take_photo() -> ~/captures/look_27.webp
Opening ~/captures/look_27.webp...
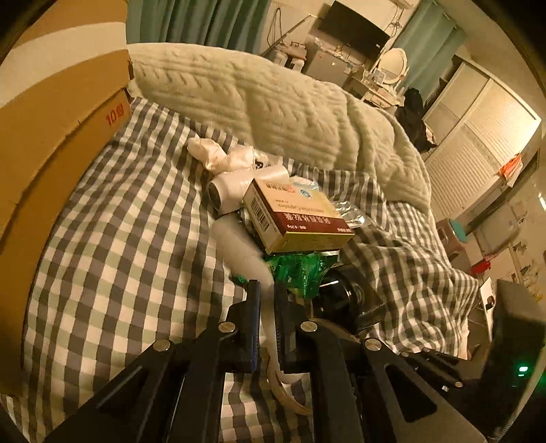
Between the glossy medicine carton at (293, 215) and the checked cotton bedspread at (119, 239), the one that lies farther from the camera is the glossy medicine carton.
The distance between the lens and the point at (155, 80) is 20.8 centimeters.
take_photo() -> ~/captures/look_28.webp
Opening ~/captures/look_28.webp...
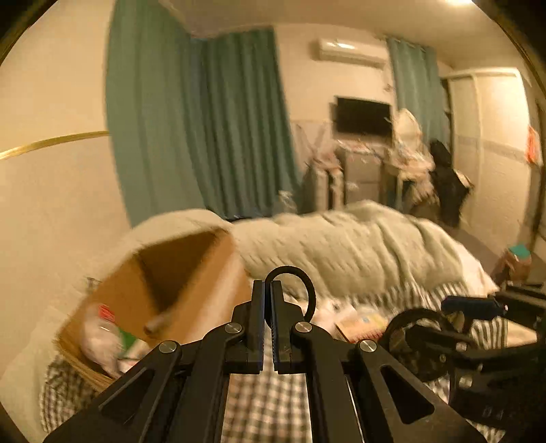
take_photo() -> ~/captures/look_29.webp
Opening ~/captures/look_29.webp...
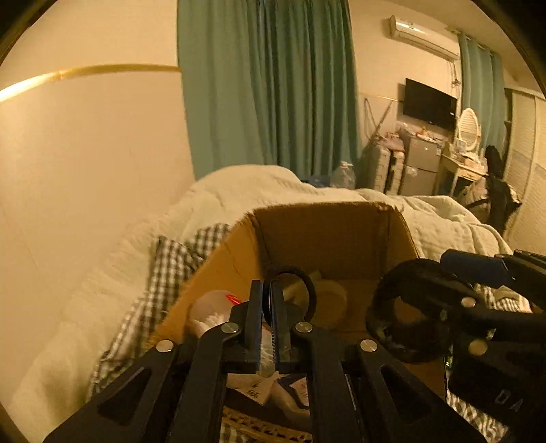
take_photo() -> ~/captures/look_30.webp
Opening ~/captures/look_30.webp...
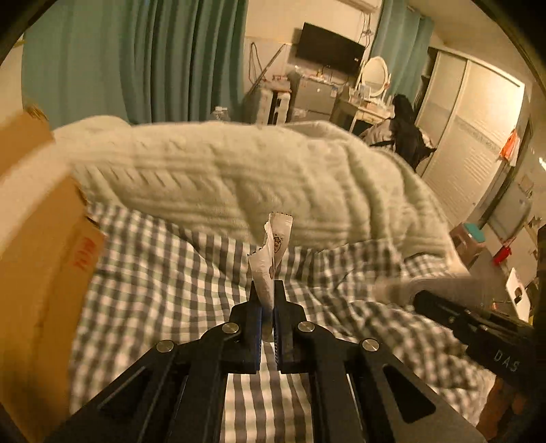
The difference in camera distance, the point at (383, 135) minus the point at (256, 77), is -24.2 centimeters.
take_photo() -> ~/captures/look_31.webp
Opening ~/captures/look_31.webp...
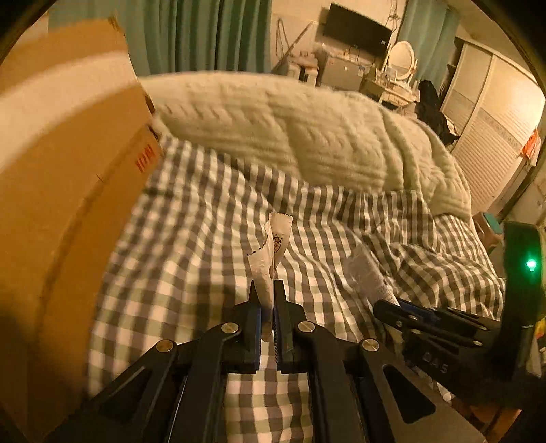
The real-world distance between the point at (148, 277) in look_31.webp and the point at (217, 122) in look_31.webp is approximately 20.8 centimeters.
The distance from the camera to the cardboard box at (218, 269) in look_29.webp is 23.7 centimeters.
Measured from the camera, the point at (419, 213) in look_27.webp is 32.9 centimeters away.
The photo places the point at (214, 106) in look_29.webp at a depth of 102.1 centimeters.
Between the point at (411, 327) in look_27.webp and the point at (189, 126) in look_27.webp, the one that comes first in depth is the point at (411, 327) in look_27.webp.
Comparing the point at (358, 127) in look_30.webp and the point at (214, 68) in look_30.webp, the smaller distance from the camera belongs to the point at (214, 68) in look_30.webp.
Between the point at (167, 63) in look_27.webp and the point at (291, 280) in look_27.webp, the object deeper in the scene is the point at (167, 63) in look_27.webp.
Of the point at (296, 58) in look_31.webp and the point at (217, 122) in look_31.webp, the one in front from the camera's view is the point at (217, 122) in look_31.webp.
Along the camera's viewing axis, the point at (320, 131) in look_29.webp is 190.0 centimeters out.
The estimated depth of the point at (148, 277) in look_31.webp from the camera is 13.9 centimeters.
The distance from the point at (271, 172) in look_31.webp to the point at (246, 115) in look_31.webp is 8.6 centimeters.
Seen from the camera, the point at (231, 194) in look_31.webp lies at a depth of 24.4 centimeters.
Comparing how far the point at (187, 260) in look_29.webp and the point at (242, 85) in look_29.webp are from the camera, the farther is the point at (242, 85) in look_29.webp.
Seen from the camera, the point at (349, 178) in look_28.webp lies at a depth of 188.4 centimeters.
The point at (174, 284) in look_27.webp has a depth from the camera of 14.0 centimeters.
